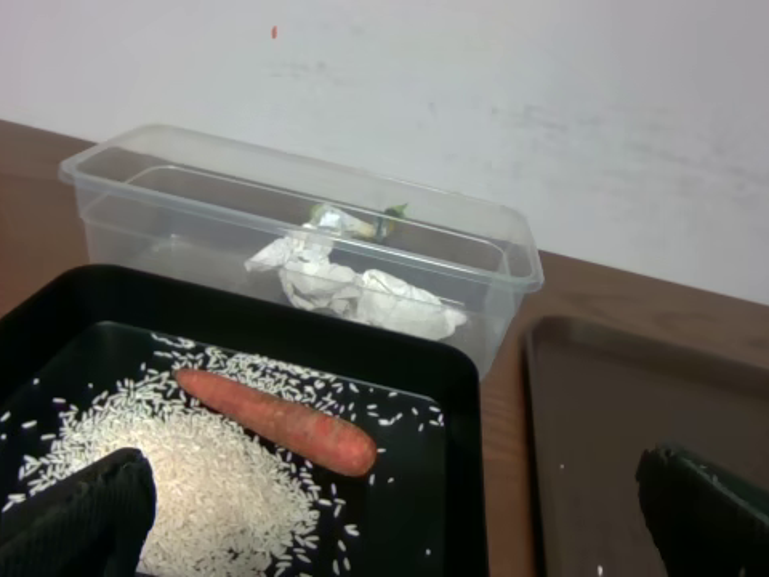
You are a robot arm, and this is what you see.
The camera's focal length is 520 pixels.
the carrot forward separation from the gripper tips along the tool axis: 15.1 centimetres
the black tray @ (71, 342) left/right of gripper: left
the black tray @ (71, 342) distance from lens: 33.4 centimetres
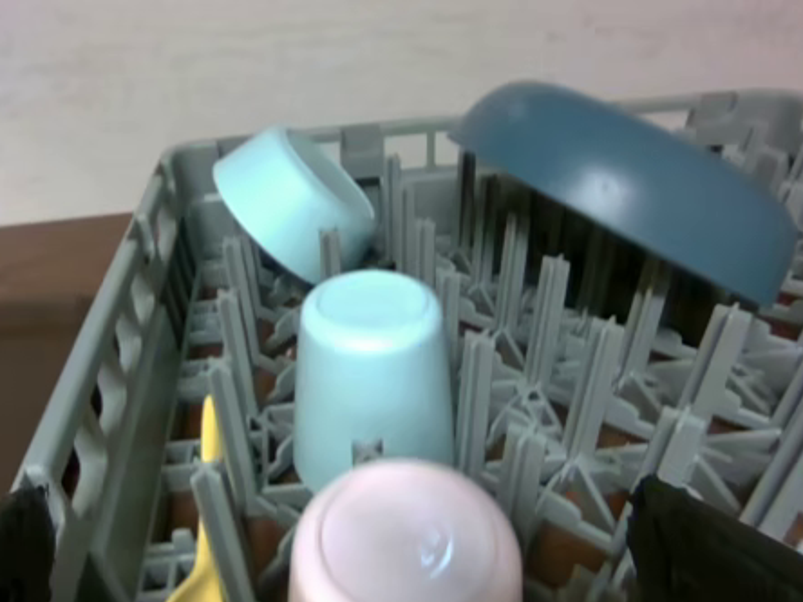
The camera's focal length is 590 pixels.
the pink cup forward separation from the gripper tips along the tool axis: 3.3 centimetres
the pink cup left/right of gripper: right
